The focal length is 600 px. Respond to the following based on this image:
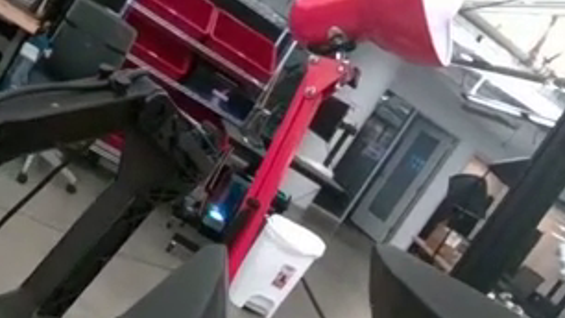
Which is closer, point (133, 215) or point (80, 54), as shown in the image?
point (133, 215)

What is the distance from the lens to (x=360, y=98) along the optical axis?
18.239 feet

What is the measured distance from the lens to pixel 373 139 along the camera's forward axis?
5678 mm

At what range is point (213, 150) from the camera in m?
0.59

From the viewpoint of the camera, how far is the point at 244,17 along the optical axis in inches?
181.81

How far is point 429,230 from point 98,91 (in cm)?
523.7

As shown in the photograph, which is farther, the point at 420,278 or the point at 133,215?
the point at 133,215

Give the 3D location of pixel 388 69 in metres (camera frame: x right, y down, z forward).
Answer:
(0.960, -0.816, 5.545)

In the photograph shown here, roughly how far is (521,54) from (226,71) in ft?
8.20

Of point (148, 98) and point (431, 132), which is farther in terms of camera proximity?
point (431, 132)

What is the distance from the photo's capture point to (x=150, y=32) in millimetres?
4529

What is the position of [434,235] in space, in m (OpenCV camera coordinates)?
(1.355, 0.688, 5.425)

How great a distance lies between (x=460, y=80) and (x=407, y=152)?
810mm

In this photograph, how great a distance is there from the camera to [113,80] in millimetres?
516

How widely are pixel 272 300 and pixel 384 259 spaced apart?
12.791 ft

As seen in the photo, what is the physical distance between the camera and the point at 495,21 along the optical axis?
507.0 centimetres

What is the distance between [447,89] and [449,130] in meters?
0.37

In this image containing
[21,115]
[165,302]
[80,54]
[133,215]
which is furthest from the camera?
[80,54]

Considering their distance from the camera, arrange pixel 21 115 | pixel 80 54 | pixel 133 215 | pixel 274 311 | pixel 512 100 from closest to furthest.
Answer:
1. pixel 21 115
2. pixel 133 215
3. pixel 80 54
4. pixel 274 311
5. pixel 512 100

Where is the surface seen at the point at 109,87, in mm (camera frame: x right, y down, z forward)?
(-151, -62, 514)

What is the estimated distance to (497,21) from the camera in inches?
199.25

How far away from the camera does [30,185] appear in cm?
369.9

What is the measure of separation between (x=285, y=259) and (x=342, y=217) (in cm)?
195.1
